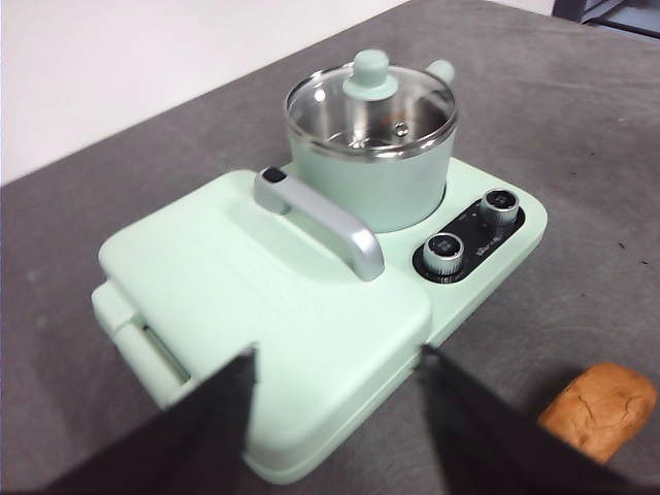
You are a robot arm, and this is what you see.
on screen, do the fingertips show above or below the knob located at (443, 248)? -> Below
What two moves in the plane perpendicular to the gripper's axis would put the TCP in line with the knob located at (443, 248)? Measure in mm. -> 87 millimeters to the right / 66 millimeters down
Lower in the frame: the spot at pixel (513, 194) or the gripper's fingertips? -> The gripper's fingertips
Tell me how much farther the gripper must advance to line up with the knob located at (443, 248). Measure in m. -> About 0.260 meters
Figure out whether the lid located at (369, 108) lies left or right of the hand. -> Right
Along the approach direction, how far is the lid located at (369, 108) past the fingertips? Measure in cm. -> About 33.1 centimeters
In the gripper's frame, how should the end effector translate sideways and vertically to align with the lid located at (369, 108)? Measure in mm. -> 27 millimeters to the right / 41 millimeters up
